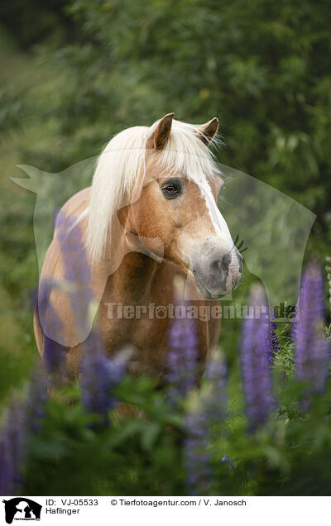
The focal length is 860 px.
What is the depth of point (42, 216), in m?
3.961
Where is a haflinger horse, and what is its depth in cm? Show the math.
Pixel: (141, 245)
Opposite edges: (76, 376), (190, 126)
Size in the image = sqrt((190 - 76)^2 + (376 - 126)^2) = 275 px
Real size ≈ 96.1 cm
Distance = focal length * real size / size in the image = 860 * 96.1 / 275 = 300.5 cm
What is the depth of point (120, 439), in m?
2.091
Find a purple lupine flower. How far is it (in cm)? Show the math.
Pixel: (257, 363)
Opposite edges: (256, 285), (257, 426)
Size in the image = sqrt((257 - 256)^2 + (426 - 285)^2) = 141 px
Real size ≈ 36.4 cm
Distance = focal length * real size / size in the image = 860 * 36.4 / 141 = 222.0 cm
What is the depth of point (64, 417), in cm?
208.4
